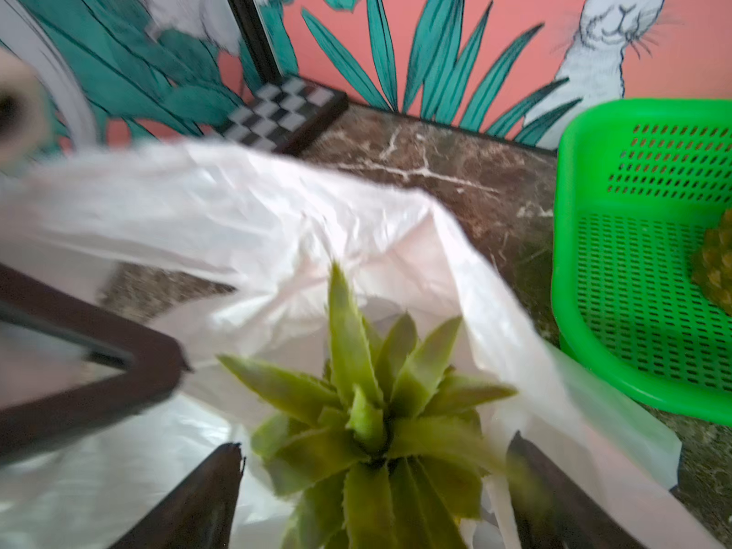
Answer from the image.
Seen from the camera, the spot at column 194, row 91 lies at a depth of 52.3 cm.
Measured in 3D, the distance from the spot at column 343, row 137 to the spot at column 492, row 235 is 27.2 cm.
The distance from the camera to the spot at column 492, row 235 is 35.8 cm.
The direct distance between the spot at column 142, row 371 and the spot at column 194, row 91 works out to 57.6 cm.
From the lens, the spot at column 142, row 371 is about 9.1 cm away.
